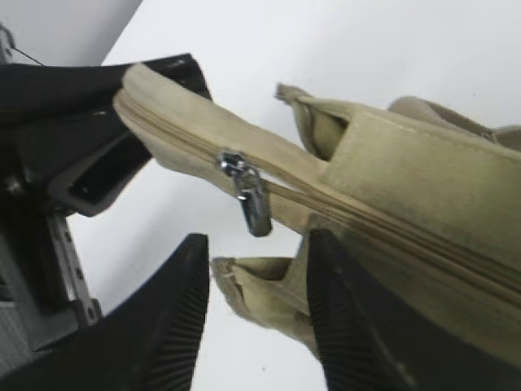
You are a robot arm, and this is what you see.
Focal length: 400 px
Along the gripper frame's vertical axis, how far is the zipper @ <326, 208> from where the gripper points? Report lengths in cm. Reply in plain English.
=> Should be 0.7cm up.
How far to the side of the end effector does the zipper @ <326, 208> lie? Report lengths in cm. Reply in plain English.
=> 2.4cm to the right.
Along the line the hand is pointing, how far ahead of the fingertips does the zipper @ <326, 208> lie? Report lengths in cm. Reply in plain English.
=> About 2.3cm along the axis.
